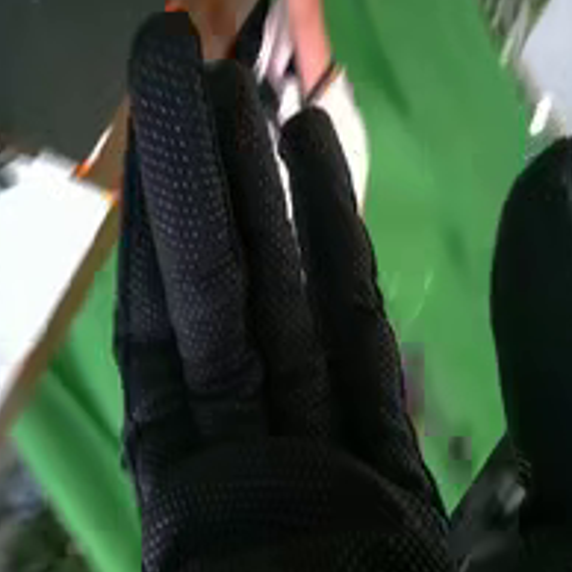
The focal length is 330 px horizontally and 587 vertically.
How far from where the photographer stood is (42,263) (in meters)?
0.32

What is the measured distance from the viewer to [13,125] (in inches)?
8.76

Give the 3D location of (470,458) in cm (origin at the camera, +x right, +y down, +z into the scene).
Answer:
(54.0, 28.5, 96.6)

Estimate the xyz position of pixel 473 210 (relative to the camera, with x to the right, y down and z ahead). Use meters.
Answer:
(0.511, -0.115, 0.906)

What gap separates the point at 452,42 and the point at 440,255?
30.9cm

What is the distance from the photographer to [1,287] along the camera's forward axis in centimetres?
29.1

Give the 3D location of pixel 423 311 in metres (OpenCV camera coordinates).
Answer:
(0.391, 0.041, 0.949)

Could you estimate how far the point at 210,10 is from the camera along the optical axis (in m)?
0.34

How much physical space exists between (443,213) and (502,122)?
7.56 inches

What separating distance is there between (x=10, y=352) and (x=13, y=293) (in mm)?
70

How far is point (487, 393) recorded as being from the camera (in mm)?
953

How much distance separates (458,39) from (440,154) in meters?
0.16

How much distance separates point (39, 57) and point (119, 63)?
2.60 inches

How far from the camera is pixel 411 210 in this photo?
0.90 meters

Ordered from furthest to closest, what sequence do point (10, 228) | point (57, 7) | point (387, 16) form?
point (387, 16) → point (10, 228) → point (57, 7)

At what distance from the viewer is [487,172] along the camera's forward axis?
2.915 ft

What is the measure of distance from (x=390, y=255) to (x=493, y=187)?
292mm

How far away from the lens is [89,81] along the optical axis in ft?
0.84

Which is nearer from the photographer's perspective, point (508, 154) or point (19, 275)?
point (19, 275)

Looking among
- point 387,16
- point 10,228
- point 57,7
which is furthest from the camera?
point 387,16

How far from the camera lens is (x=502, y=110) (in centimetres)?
85.8

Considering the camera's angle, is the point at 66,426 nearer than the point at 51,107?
No
